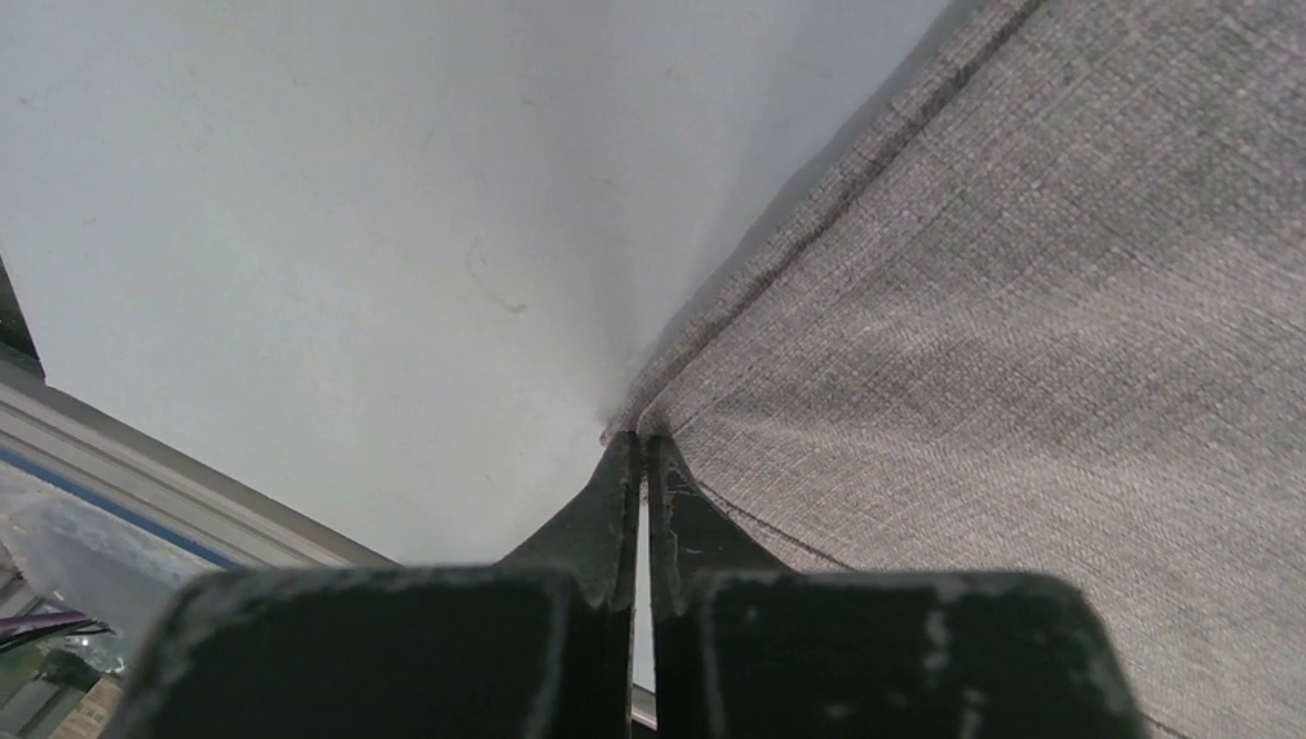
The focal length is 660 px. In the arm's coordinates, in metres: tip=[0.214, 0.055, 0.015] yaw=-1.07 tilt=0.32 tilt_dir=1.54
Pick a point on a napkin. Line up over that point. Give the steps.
Napkin: at (1003, 387)
Going straight down, the gripper lands at: (655, 434)
Error right in the picture: about 0.065 m
Error up in the picture: about 0.033 m
Picture right, in the arm's axes = (cos(yaw), sin(yaw)) = (cos(-1.07), sin(-1.07)) = (0.480, -0.877)
Picture up, in the arm's axes = (-sin(yaw), cos(yaw)) = (0.877, 0.480)
Move = error right * picture right + error up * picture up = 0.065 * (0.480, -0.877) + 0.033 * (0.877, 0.480) = (0.060, -0.041) m
Target = tip + move = (0.214, 0.055) + (0.060, -0.041) = (0.274, 0.014) m
Distance to move = sqrt(0.060^2 + (-0.041)^2) = 0.073 m
Lined up before the move (within 0.02 m)? 0.073 >= 0.02, so no
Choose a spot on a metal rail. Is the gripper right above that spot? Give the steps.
Metal rail: at (156, 464)
Going straight down, the gripper lands at: (655, 434)
Error right in the picture: about -0.199 m
Error up in the picture: about -0.078 m
Picture right, in the arm's axes = (cos(yaw), sin(yaw)) = (cos(-1.07), sin(-1.07)) = (0.480, -0.877)
Picture up, in the arm's axes = (-sin(yaw), cos(yaw)) = (0.877, 0.480)
Move = error right * picture right + error up * picture up = -0.199 * (0.480, -0.877) + (-0.078) * (0.877, 0.480) = (-0.164, 0.137) m
Target = tip + move = (0.214, 0.055) + (-0.164, 0.137) = (0.050, 0.192) m
Distance to move = sqrt((-0.164)^2 + 0.137^2) = 0.214 m
Lined up (within 0.02 m)? 0.214 >= 0.02, so no
